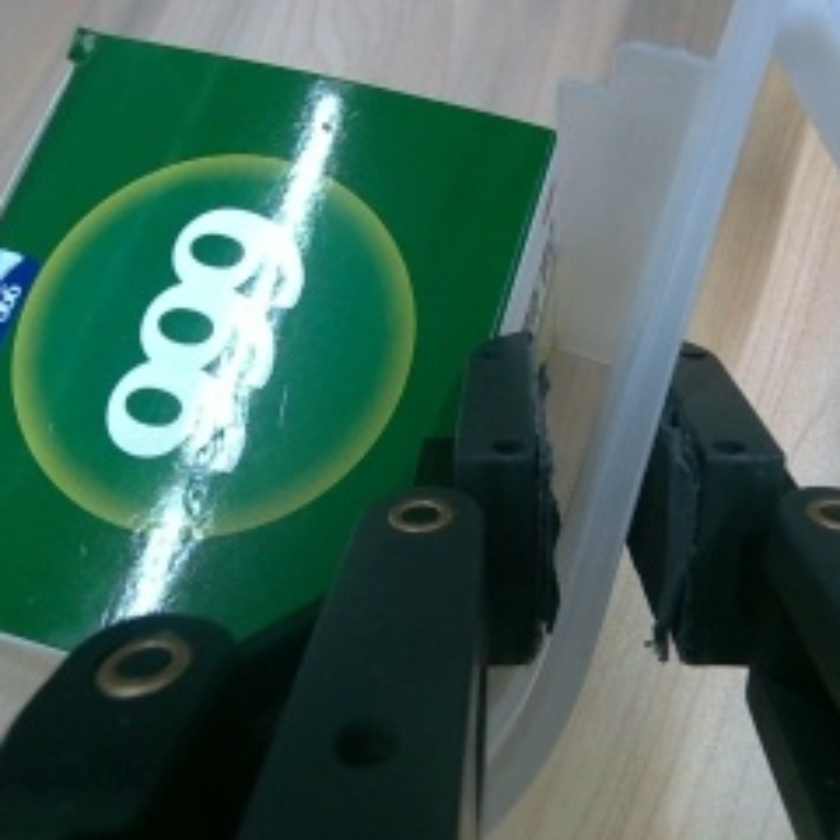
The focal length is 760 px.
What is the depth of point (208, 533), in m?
0.10
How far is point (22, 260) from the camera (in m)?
0.11
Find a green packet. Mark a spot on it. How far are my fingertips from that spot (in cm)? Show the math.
Where the fingertips would meet: pixel (603, 434), depth ≈ 11.2 cm
Green packet: pixel (253, 264), depth ≈ 10.7 cm
Ahead = object depth − fingertip depth = 10.7 − 11.2 = -0.5 cm
Right of the fingertips ≈ -5.0 cm
Down from the fingertips ≈ -2.4 cm
Distance = √(ahead² + right² + down²) = √((-0.5)² + (-5.0)² + (-2.4)²) = 5.6 cm
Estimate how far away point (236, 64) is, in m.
0.12
